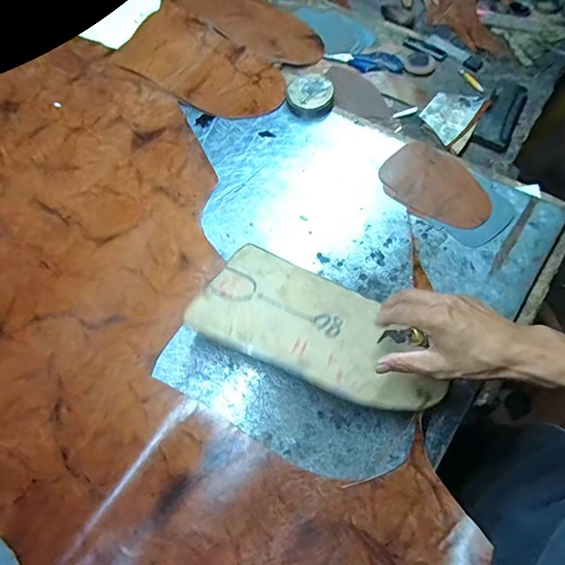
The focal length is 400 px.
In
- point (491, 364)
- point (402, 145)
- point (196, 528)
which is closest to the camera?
point (491, 364)

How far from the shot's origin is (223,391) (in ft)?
1.61

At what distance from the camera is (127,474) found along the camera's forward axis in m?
0.43

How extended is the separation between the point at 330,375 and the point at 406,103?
50.5cm

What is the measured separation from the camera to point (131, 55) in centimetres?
70.5

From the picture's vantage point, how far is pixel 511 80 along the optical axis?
2.334 feet

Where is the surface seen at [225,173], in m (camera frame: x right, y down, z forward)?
(-0.088, -0.168, 0.626)

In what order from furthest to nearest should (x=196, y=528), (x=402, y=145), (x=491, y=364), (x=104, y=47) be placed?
1. (x=104, y=47)
2. (x=402, y=145)
3. (x=196, y=528)
4. (x=491, y=364)

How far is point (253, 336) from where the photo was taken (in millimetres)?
461

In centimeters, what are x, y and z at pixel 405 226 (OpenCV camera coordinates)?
(17.3, -7.9, 57.1)

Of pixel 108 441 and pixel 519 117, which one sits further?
pixel 519 117

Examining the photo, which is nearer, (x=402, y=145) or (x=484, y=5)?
(x=402, y=145)

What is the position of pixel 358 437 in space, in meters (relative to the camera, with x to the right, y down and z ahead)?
(0.087, 0.179, 0.466)

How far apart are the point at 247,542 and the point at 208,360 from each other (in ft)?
0.67

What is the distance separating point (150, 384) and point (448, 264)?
41.7 cm

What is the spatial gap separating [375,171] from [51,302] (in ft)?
1.63

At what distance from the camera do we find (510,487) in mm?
449

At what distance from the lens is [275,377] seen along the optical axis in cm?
49.6

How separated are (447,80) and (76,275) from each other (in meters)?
0.69

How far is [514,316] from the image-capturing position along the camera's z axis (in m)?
0.51

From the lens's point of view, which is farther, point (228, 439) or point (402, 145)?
point (402, 145)

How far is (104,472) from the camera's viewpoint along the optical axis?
435 millimetres

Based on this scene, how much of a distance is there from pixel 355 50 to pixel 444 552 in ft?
2.62
